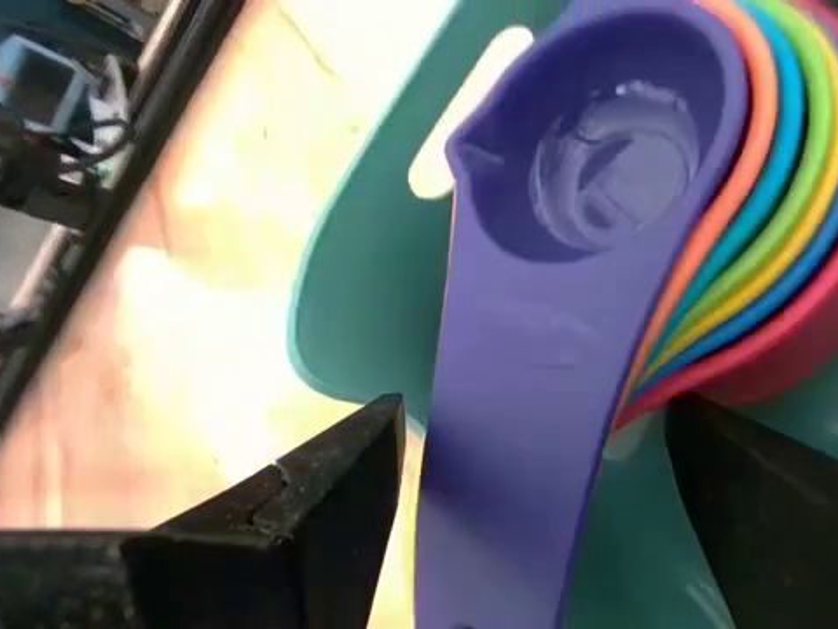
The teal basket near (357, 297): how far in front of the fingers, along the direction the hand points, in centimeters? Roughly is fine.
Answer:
It's 4 centimeters.
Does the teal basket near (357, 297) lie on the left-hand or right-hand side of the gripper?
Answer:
From what I can see, left.
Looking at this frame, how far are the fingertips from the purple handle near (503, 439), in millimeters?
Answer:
The purple handle near (503, 439) is 17 millimeters away.
